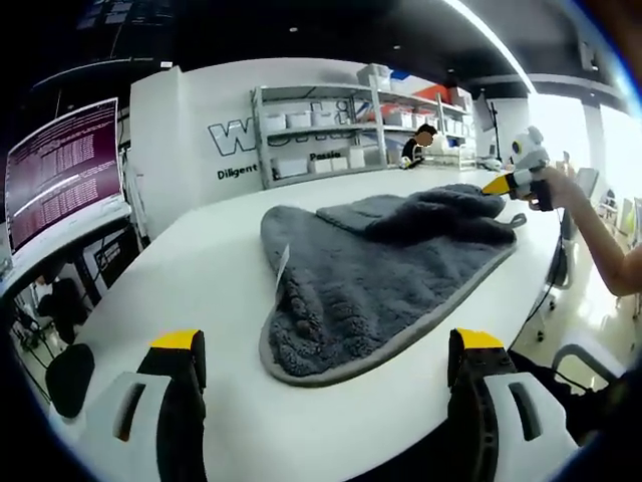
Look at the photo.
What's the depth to the white table near <191, 292> in m?
I'd say 0.22 m.
What's the distance from my viewpoint to the spot at <418, 406> in m?
The depth is 0.08 m.
What distance is there between the spot at <392, 151> and the white table near <191, 292> in m?
Roughly 3.28 m in a straight line.
How far off is the spot at <228, 382> from the spot at <277, 155> in m?
It comes to 2.82 m.
Need the farther of the spot at <277, 155> and the spot at <367, 263> from the camera.
The spot at <277, 155>, I'd say.
How distant is the spot at <296, 127> from the spot at <418, 406> in m?
It's about 2.59 m.
Can you tell how far the spot at <335, 65> is from the camera in m?
It's 2.50 m away.
Tell me if the spot at <392, 151> is beyond 5 m from the camera.
no
